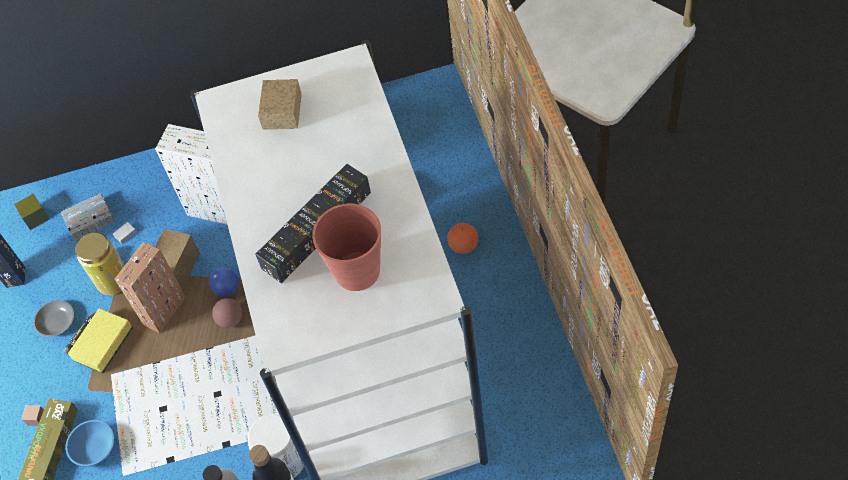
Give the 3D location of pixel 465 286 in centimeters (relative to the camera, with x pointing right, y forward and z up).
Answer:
(8.0, 219.3, -9.0)

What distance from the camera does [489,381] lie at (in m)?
2.08

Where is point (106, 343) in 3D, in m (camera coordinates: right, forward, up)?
(-0.604, 2.159, -0.197)

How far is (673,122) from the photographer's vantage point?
132.87 inches

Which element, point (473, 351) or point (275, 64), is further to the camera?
point (275, 64)

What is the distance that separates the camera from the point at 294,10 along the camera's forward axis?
2397mm

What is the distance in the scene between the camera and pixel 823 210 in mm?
3225

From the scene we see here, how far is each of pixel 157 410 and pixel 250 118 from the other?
0.66 meters

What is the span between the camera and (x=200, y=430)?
2.08 meters

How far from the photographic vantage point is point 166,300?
7.127ft

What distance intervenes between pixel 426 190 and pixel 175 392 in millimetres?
640

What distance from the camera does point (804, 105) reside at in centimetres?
342.7

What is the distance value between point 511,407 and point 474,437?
9.3 centimetres

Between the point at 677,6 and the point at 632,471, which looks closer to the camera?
the point at 632,471

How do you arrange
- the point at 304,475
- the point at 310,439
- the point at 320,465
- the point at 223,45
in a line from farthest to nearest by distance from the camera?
the point at 223,45
the point at 304,475
the point at 320,465
the point at 310,439

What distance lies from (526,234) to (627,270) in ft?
2.18

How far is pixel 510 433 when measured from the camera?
6.639 feet
